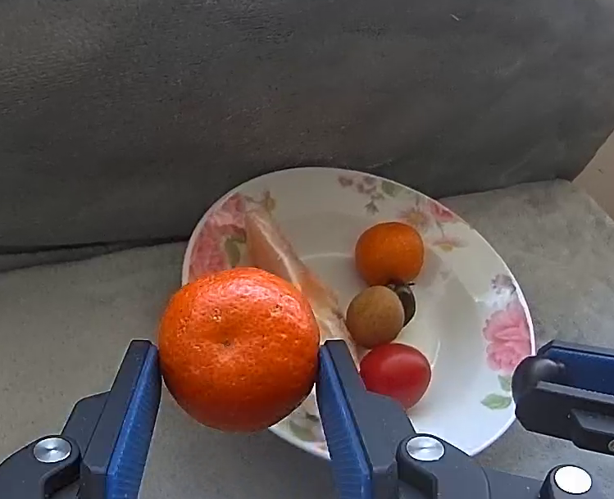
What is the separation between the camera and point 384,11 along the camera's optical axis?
8.61 inches

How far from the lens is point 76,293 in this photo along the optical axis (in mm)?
224

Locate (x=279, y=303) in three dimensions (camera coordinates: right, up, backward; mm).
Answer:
(-6, -12, -115)

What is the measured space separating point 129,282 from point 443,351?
0.163 meters

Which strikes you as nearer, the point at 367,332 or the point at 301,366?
the point at 301,366

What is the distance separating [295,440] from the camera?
172 mm

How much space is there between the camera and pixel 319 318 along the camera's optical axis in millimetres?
208

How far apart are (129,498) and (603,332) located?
1.080 feet

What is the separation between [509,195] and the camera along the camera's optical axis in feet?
1.266

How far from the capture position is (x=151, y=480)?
0.175 m

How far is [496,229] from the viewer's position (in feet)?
1.149

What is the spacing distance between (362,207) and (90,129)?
0.162m

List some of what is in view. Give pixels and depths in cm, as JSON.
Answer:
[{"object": "tangerine", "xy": [239, 348], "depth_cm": 10.8}]

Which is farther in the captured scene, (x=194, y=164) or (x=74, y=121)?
(x=194, y=164)

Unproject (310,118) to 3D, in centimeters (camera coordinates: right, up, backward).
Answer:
(0.2, 6.7, -25.4)

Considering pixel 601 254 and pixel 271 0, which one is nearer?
pixel 271 0

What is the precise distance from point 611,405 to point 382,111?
0.194m

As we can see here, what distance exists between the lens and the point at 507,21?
256 mm
